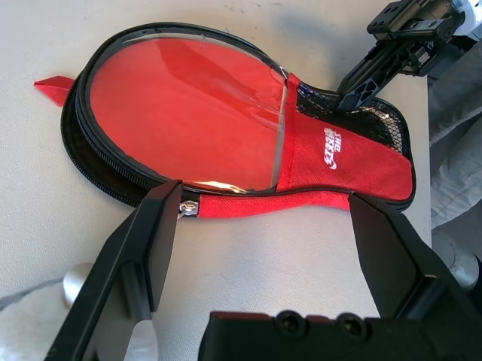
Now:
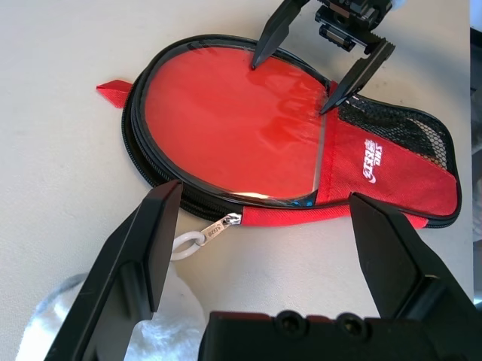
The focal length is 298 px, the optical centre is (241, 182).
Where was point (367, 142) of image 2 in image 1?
[326, 130]
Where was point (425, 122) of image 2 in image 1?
[382, 110]
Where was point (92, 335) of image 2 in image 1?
on the gripper
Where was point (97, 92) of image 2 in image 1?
[35, 88]
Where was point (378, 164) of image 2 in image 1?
[338, 150]
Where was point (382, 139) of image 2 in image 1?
[340, 128]
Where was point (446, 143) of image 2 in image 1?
[401, 129]
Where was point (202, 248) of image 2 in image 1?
hidden
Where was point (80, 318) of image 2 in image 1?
on the gripper
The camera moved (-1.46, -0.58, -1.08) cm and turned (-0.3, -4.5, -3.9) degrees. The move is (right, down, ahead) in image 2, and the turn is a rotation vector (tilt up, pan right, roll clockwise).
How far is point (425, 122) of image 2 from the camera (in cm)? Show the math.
Same point in image 1: (382, 110)
Lens distortion: small
Corrected for the turn = (382, 110) rotated by (0.3, 4.5, 3.9) degrees = (417, 116)
Shift in x = 417 − 425 = -8 px, too small to triangulate
Depth ≈ 29.0 cm
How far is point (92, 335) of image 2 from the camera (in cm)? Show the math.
Same point in image 1: it moves with the camera, so can't triangulate
Depth ≈ 6.0 cm
